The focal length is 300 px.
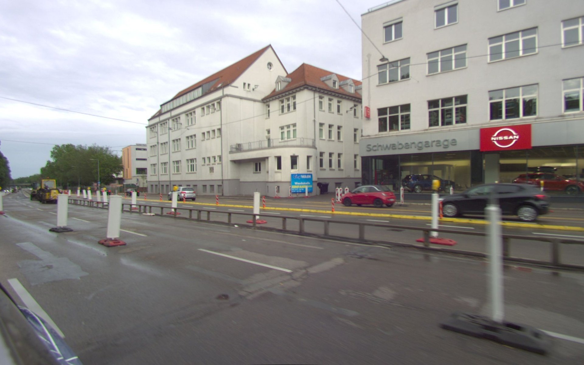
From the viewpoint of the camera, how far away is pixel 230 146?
4155 centimetres

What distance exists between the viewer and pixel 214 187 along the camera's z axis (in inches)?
1739

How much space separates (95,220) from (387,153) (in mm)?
22237

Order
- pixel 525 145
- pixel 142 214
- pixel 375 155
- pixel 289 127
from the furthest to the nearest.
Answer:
pixel 289 127
pixel 375 155
pixel 525 145
pixel 142 214

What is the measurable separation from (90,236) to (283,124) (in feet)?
113

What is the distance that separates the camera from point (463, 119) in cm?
2495

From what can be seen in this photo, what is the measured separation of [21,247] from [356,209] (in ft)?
45.9

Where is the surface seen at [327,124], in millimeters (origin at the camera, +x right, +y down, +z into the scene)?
(5469, -7542, 41132)

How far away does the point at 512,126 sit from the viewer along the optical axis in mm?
21309

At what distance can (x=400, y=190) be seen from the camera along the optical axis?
1866cm

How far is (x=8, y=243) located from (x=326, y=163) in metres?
35.4

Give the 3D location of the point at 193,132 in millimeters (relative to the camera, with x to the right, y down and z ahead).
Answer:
(-15131, -7727, 48831)

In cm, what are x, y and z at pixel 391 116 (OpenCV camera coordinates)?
(1125, -680, 3271)

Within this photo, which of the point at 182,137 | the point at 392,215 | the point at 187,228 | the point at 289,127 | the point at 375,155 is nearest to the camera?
the point at 187,228

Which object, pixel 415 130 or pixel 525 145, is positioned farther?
pixel 415 130

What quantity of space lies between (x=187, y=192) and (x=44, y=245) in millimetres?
22633

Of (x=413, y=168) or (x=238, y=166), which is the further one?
(x=238, y=166)

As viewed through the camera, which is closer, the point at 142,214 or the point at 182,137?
the point at 142,214

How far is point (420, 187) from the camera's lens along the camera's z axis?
2527 cm

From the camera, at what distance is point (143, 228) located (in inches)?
435

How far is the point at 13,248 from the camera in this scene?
7.33 m

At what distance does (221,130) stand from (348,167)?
18.7m

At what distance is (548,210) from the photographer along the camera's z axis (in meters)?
10.7
